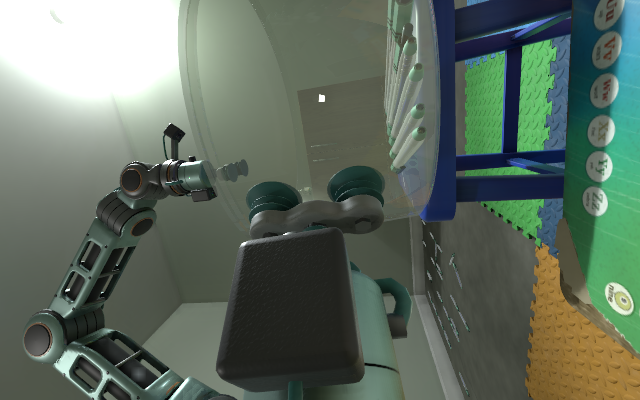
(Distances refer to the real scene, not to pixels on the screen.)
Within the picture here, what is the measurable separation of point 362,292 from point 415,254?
2.424m

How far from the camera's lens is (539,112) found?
25.01 inches

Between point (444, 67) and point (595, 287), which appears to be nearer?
point (595, 287)

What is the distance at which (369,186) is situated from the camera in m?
0.138

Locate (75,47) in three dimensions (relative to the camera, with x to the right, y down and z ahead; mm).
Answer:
(-1867, -1164, 2037)

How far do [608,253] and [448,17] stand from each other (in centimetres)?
25.4

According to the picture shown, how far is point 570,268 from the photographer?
0.824 feet

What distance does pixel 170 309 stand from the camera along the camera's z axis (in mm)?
2708

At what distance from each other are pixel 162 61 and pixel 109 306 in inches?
78.77

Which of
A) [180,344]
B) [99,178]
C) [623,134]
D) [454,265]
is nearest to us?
[623,134]

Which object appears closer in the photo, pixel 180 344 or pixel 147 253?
pixel 180 344

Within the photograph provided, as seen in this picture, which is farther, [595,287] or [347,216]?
[595,287]

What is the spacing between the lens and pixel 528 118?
0.679 m

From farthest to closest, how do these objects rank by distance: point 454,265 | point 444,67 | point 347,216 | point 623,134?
point 454,265
point 444,67
point 623,134
point 347,216

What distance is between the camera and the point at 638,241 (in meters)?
0.187

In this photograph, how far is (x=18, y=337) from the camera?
5.097 ft

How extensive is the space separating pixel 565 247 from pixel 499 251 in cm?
78.4

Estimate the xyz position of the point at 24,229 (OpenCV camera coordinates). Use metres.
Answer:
(-1.804, 0.180, 1.629)

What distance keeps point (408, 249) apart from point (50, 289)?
8.527 feet

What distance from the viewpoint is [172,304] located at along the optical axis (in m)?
2.741

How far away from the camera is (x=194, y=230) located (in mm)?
2594

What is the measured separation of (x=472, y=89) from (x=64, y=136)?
255.3 cm

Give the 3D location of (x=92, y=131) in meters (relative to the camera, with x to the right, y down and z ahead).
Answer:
(-1.792, -0.540, 2.102)
